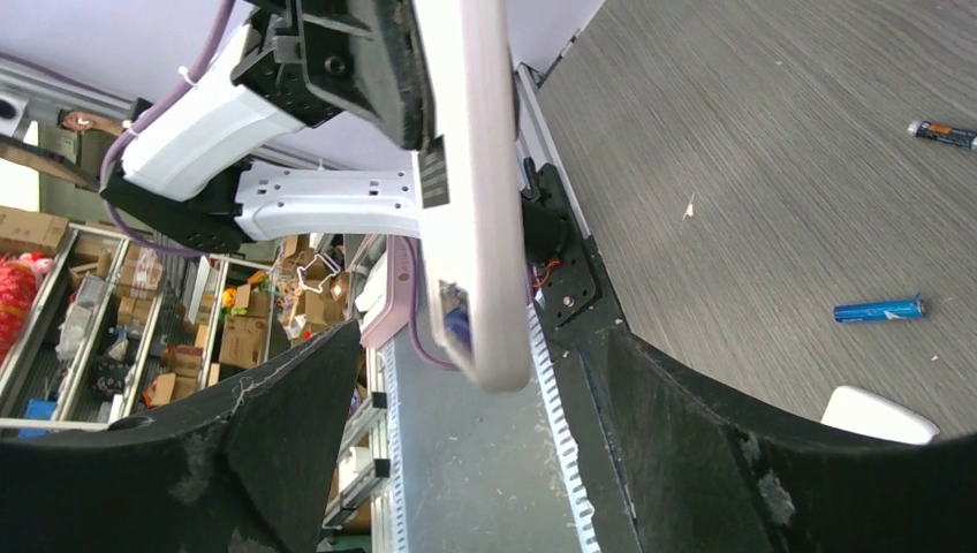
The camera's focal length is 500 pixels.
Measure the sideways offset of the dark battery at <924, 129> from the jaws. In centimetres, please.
right: 25.2
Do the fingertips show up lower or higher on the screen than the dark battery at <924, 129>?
lower
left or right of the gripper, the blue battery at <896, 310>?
right
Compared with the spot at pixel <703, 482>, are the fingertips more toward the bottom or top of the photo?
top
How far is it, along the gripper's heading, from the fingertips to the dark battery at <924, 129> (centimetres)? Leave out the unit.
16.6
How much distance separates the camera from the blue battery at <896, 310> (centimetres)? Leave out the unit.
27.5
